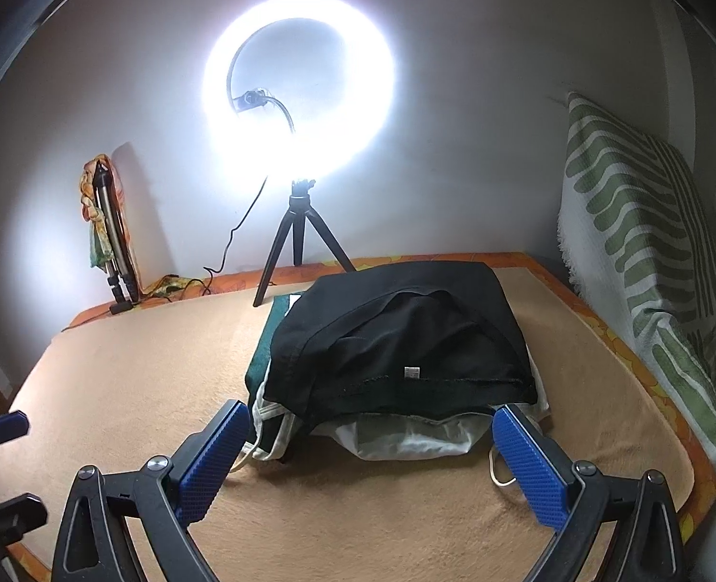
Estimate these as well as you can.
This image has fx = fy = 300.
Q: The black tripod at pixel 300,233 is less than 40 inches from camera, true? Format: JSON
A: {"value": true}
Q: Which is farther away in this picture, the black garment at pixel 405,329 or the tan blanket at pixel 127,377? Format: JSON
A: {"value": "tan blanket"}
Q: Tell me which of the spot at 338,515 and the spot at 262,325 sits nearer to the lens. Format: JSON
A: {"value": "spot at 338,515"}
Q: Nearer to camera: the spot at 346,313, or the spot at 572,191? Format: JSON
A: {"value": "spot at 346,313"}
